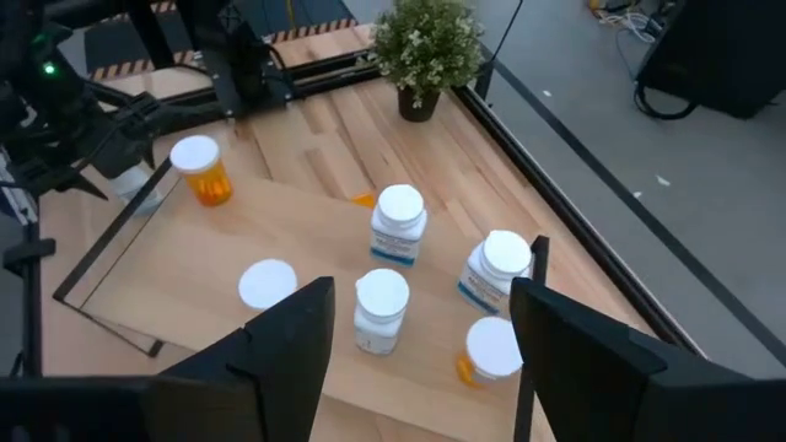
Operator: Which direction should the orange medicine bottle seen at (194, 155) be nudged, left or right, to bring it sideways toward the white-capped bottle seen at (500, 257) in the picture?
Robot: Right.
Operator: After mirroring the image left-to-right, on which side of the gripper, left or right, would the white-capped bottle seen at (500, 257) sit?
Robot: Left.
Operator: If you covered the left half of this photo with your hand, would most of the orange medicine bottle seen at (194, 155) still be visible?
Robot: No.
